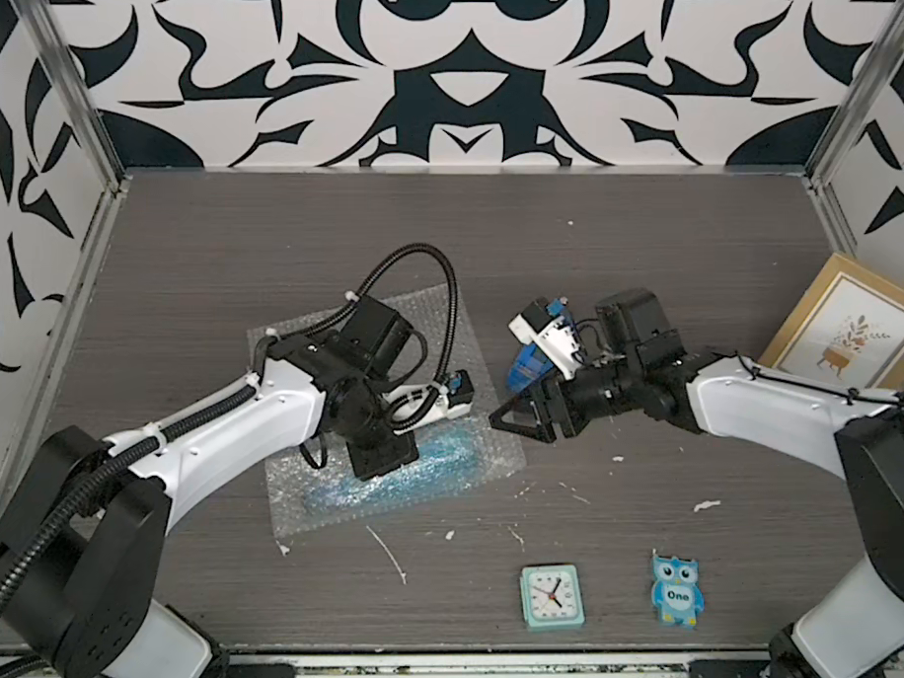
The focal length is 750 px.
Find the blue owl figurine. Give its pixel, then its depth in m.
(677, 593), 0.812 m
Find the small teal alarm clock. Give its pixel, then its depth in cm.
(551, 590), 80.7 cm
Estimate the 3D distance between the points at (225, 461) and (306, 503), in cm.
34.6
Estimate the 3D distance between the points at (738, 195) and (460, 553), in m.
0.753
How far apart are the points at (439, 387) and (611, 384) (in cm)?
18.5
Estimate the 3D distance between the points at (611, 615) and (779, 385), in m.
0.368
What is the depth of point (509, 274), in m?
1.097
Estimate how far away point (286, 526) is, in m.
0.842
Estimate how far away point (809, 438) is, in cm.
55.6
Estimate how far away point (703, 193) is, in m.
1.245
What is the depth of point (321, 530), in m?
0.856
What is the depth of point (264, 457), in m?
0.570
